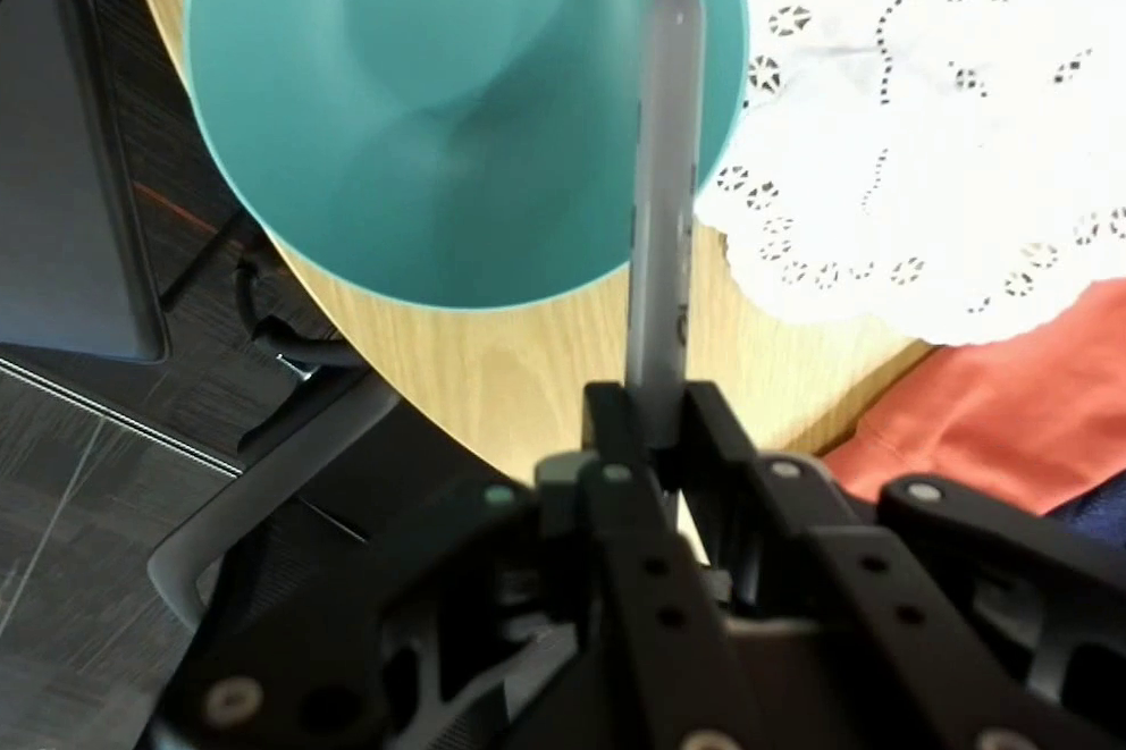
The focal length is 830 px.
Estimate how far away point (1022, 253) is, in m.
0.363
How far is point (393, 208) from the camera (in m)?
0.317
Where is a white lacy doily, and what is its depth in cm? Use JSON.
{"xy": [991, 195], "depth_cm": 34.6}
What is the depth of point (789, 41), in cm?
30.7
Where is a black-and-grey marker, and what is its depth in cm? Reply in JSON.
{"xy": [667, 184], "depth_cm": 14.8}
